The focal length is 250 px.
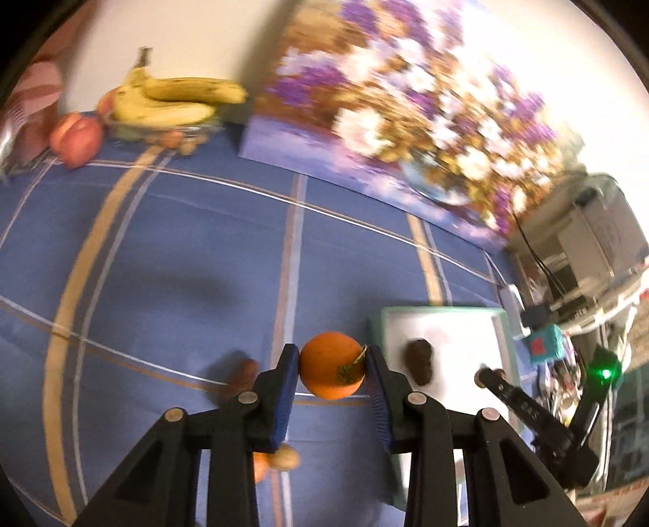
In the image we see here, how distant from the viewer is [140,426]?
0.136 meters

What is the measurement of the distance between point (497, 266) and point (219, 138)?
2.105 ft

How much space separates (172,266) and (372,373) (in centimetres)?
21.0

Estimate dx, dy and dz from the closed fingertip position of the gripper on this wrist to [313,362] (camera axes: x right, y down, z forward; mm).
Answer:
(-7, 3, -14)

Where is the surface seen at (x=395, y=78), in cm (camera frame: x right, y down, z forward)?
(8.8, -27.2, 23.4)

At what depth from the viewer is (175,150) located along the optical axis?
0.268m

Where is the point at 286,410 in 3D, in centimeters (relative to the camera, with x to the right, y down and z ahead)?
(-1.5, 4.4, 7.9)

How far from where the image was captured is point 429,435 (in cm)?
5.6

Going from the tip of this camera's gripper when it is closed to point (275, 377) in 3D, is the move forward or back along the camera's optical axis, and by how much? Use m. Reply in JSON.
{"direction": "back", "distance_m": 0.043}

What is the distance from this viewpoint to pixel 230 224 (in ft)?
0.840

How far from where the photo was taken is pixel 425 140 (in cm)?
30.8

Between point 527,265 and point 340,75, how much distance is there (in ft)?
2.427

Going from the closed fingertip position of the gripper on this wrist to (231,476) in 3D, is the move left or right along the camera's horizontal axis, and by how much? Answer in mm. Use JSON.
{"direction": "left", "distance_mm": 23}

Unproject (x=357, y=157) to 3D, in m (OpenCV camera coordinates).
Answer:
(0.043, -0.187, 0.331)

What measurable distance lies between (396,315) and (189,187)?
294 millimetres

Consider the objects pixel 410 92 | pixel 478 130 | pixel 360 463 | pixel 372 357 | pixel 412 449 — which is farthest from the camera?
pixel 478 130

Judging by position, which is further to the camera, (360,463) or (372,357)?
(360,463)

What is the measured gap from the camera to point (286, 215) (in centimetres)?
29.5

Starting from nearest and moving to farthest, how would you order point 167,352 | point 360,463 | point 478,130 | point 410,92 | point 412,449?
point 412,449 < point 167,352 < point 360,463 < point 410,92 < point 478,130

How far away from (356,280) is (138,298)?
23.9cm

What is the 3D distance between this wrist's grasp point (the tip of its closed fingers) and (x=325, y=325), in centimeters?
12.3

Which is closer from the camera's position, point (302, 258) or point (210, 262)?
point (210, 262)

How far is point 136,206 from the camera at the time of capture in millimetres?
212

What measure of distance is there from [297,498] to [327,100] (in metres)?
0.445

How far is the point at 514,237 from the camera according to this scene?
0.583 m

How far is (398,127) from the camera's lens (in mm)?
294

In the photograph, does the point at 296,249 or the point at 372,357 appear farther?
the point at 296,249
